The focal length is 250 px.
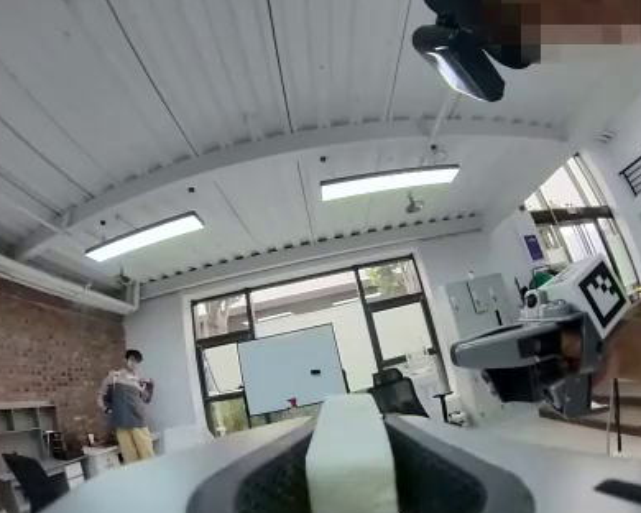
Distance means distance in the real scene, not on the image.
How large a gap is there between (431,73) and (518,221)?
9.266ft

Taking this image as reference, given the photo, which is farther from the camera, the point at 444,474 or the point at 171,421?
the point at 171,421

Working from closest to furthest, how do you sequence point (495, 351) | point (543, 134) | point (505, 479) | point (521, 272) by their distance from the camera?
point (505, 479) < point (495, 351) < point (543, 134) < point (521, 272)

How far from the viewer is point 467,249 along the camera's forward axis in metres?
3.19

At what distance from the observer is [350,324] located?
3136mm

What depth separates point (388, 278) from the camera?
10.915 feet

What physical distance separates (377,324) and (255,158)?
2387 millimetres

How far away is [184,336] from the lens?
121.72 inches

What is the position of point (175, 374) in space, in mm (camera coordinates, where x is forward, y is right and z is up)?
(2924, -2026, -1524)

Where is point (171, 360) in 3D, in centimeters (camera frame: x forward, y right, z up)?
(298.6, -208.0, -135.8)

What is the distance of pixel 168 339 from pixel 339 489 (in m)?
3.84

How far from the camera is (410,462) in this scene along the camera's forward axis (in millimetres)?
69

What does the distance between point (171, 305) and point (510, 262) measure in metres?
4.92

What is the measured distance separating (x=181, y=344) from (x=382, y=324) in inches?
108.03

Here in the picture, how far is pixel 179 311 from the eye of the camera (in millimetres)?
3210

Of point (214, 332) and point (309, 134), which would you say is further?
point (214, 332)

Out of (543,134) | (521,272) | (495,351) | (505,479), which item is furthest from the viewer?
(521,272)

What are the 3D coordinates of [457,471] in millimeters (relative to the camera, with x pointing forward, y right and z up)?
(56, 45, -70)

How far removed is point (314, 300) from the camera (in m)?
3.34

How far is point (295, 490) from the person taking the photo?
0.07 meters

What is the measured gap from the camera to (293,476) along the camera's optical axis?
6.9 cm

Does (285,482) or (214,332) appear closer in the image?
(285,482)
